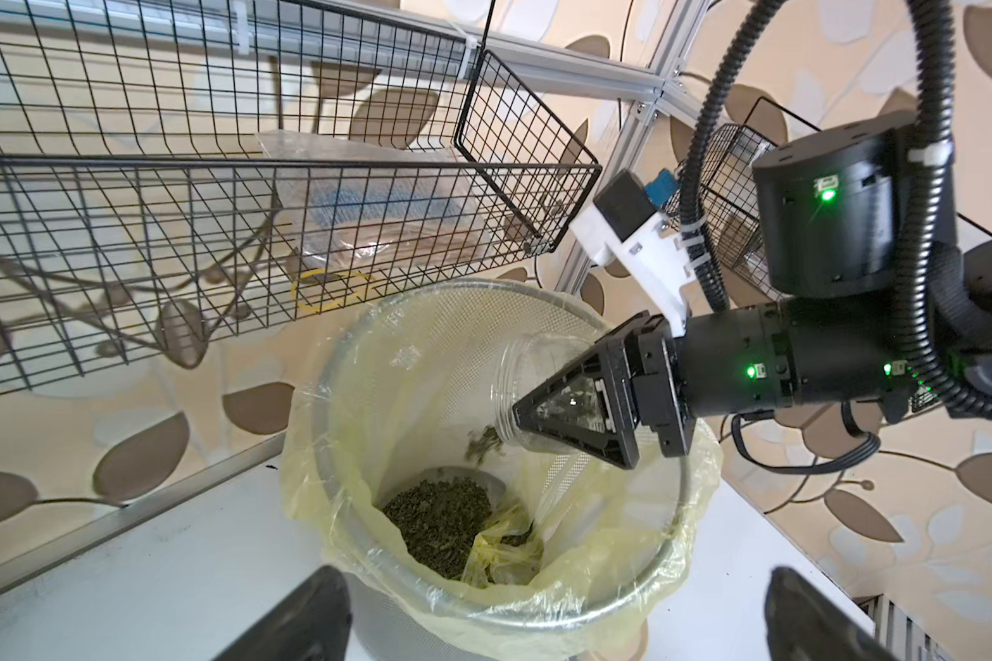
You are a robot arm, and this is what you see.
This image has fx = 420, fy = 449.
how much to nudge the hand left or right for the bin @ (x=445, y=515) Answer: 129 mm to the left
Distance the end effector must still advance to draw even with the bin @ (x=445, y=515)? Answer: 292 mm
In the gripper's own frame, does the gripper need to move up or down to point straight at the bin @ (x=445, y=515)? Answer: down
